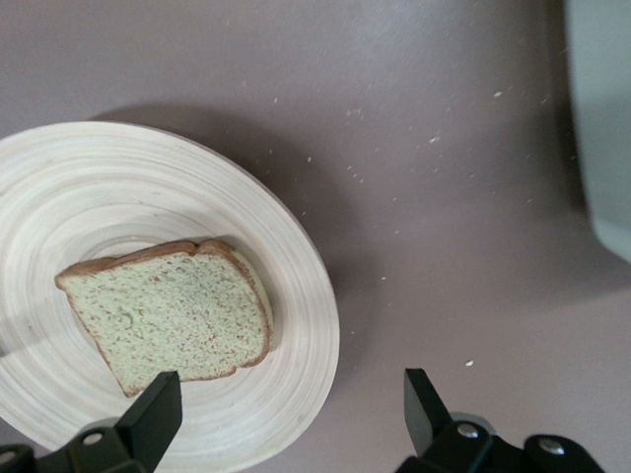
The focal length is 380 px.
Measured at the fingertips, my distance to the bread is 14.3 cm.
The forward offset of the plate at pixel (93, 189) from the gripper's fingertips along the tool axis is 10.6 cm.
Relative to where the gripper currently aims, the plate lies 14.1 cm to the left and 8.1 cm up.
